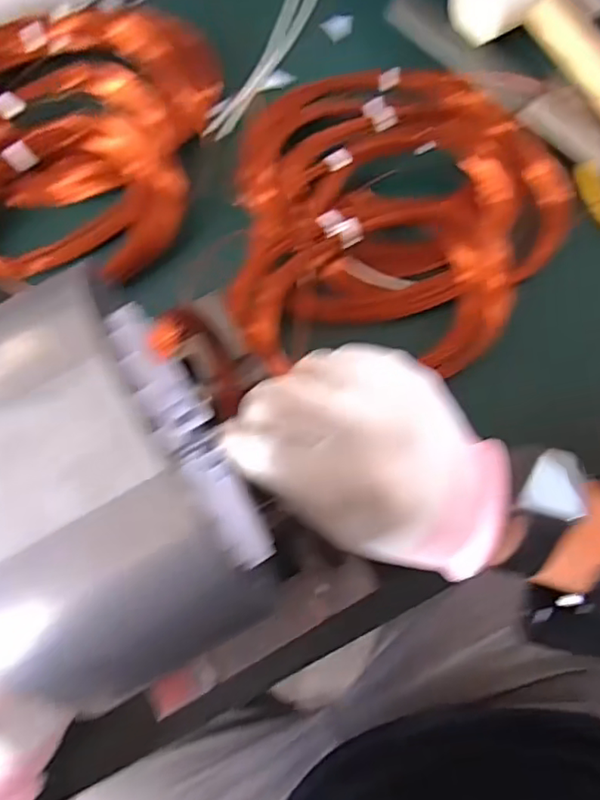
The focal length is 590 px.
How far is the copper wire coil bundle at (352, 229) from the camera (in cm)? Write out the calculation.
Opposite edges: (236, 188), (574, 188)
True size ≈ 21.3 cm
Apparent size = 574 − 236 = 338 px
Depth = focal length × true size ÷ apparent size = 590 × 21.3 ÷ 338 = 37.2 cm
